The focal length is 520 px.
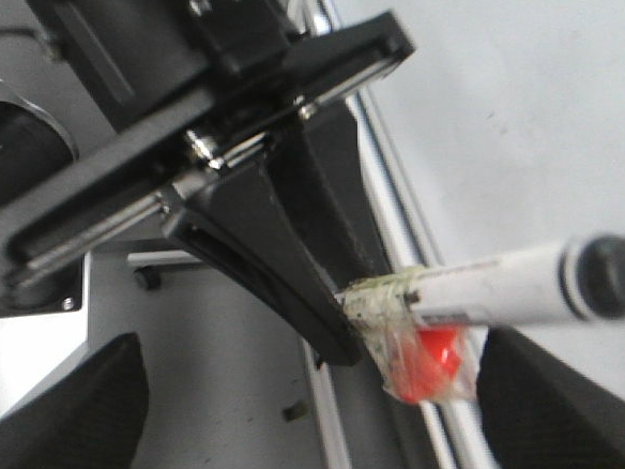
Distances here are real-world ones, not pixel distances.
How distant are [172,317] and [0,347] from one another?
0.873 m

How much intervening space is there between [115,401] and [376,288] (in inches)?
3.12

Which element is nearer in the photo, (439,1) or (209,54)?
(209,54)

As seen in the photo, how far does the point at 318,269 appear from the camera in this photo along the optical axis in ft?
0.612

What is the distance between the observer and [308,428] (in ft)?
3.852

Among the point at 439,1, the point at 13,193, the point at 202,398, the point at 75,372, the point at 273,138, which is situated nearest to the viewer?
the point at 75,372

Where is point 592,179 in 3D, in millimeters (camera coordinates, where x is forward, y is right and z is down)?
(282, 150, -30)

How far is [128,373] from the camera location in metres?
0.105

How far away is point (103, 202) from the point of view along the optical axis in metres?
0.140

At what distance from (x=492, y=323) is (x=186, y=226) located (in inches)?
3.53

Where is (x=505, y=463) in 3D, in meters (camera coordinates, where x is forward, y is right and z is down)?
(0.107, 0.039, 0.046)

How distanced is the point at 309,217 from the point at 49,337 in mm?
335

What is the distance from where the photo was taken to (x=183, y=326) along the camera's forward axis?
49.87 inches

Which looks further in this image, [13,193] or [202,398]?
[202,398]

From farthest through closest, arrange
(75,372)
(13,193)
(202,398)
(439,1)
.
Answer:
(202,398)
(439,1)
(13,193)
(75,372)

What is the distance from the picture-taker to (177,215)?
0.148 meters

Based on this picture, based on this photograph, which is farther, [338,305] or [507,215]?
[507,215]

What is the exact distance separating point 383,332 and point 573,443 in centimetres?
6.8

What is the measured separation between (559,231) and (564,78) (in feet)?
0.286

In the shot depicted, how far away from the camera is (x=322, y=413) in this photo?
79.6cm

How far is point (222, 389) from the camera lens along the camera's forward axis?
1.194 meters

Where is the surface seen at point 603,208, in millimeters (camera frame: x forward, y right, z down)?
(276, 153, -14)

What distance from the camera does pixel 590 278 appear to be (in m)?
0.082
